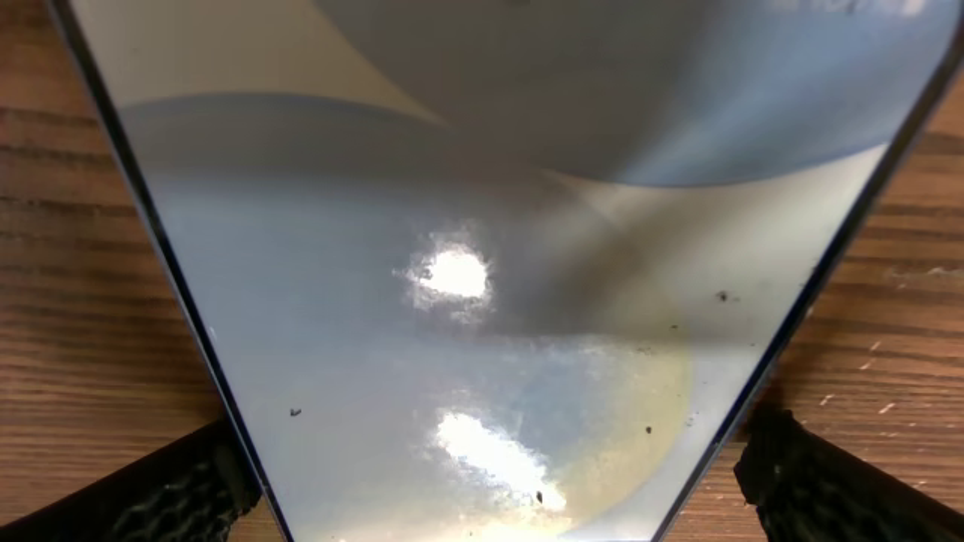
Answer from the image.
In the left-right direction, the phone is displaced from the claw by 0.3 centimetres right.
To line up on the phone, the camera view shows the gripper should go up.
